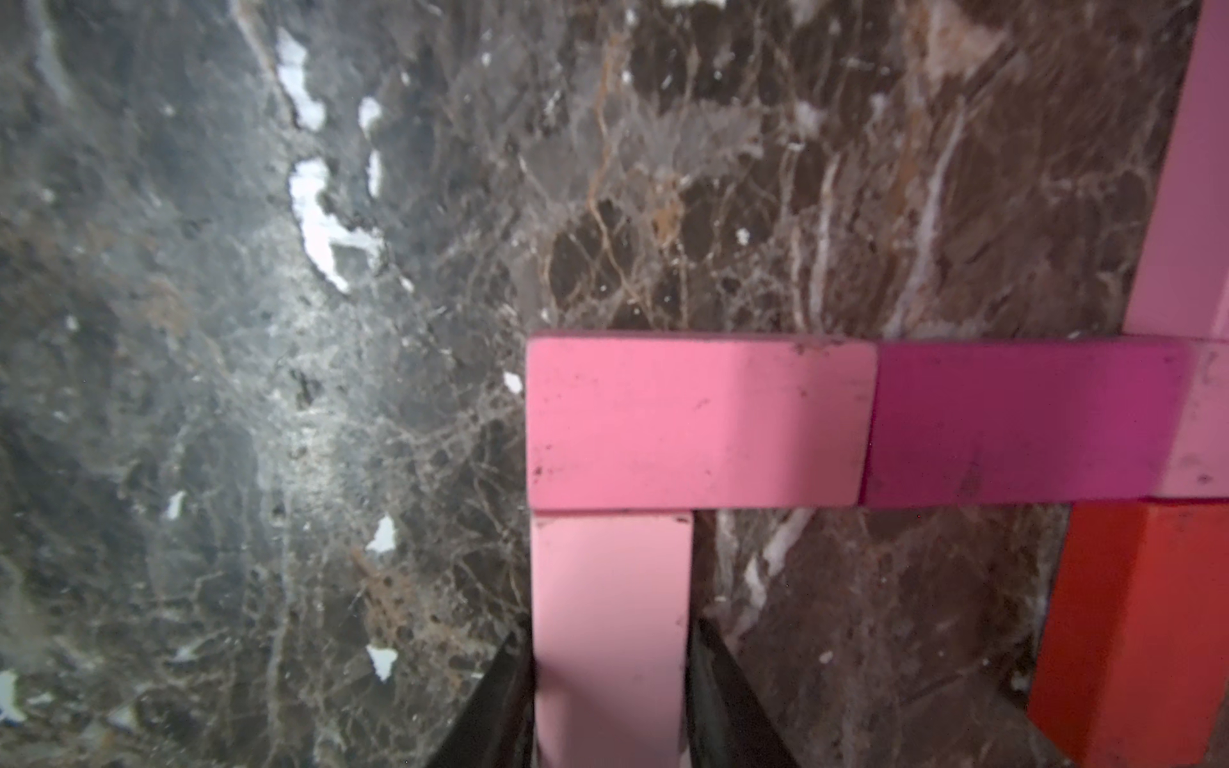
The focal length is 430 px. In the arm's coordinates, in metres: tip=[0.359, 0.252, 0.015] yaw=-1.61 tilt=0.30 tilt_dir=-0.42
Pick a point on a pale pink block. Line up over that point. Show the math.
Pale pink block: pixel (612, 571)
Where the gripper would land: (611, 640)
Gap right in the picture ≈ -0.001 m
Gap up in the picture ≈ 0.022 m
Picture right, in the arm's axes = (cos(yaw), sin(yaw)) = (cos(-1.61), sin(-1.61)) = (-0.039, -0.999)
Picture up, in the arm's axes = (-sin(yaw), cos(yaw)) = (0.999, -0.039)
Move = gap right · picture right + gap up · picture up = -0.001 · (-0.039, -0.999) + 0.022 · (0.999, -0.039) = (0.022, 0.000) m
Target = tip + move = (0.359, 0.252) + (0.022, 0.000) = (0.381, 0.252) m
Distance to move = √(0.022² + 0.000²) = 0.022 m
Lined up to begin with (within 0.02 m)? 0.022 ≥ 0.02, so no
